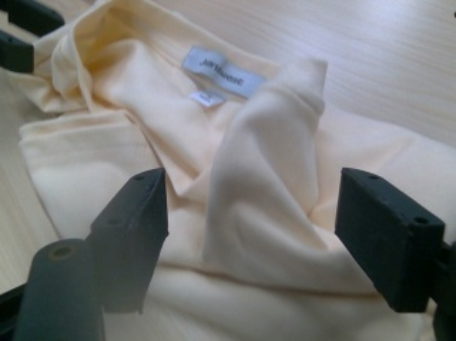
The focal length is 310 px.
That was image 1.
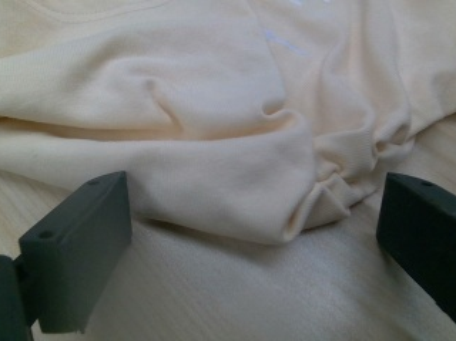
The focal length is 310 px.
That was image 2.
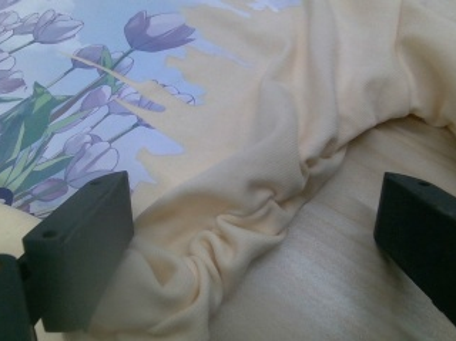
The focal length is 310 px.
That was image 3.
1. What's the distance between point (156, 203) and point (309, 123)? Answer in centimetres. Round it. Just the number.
6
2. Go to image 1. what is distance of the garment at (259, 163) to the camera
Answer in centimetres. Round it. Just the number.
10
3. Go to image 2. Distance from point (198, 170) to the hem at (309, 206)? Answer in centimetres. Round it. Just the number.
3
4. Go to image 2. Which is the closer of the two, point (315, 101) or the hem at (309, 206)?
hem at (309, 206)
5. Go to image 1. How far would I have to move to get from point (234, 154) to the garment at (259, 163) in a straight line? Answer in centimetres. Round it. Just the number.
1
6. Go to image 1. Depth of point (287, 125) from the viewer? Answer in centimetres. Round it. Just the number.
11
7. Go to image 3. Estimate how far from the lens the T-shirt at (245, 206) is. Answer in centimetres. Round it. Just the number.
8
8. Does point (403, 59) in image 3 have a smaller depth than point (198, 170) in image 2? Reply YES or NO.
NO
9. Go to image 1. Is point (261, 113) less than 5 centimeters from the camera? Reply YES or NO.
NO
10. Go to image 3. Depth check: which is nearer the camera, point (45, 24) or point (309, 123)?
point (309, 123)
